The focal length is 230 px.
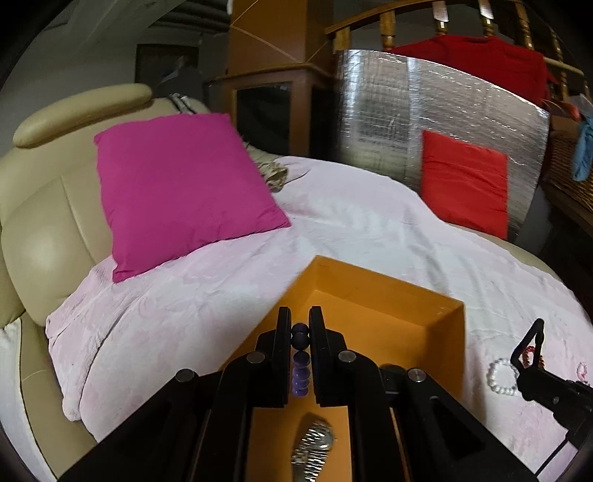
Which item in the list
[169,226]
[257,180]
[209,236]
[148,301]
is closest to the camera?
[148,301]

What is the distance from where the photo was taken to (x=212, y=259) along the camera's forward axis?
1.276 feet

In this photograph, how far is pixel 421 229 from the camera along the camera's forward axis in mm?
465

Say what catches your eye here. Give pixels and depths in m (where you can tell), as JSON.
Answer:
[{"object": "silver metal watch", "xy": [313, 445], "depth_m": 0.144}, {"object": "magenta cushion", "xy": [178, 189], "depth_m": 0.371}, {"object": "silver foil panel", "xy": [378, 122], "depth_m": 0.817}, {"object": "purple bead bracelet", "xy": [300, 356]}, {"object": "red cushion", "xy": [465, 182], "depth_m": 0.633}, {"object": "open orange box", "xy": [441, 326], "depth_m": 0.234}]

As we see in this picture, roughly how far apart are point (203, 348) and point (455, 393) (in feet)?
0.884

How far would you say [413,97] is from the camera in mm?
678

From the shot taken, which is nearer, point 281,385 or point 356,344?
point 281,385

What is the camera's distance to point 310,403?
0.187 metres

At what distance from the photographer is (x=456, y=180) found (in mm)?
647

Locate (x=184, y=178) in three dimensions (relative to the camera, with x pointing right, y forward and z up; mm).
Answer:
(-213, 382, 146)

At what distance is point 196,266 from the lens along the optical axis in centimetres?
37.2

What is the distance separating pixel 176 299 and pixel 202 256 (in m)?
0.108

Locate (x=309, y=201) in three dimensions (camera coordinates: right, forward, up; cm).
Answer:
(3.5, 57.2, 13.8)

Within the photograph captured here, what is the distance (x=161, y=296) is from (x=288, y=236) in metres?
0.263

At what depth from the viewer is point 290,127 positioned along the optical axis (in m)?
0.800

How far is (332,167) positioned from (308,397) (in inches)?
23.97

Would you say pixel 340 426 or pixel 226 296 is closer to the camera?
pixel 340 426

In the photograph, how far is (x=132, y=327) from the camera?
253 mm
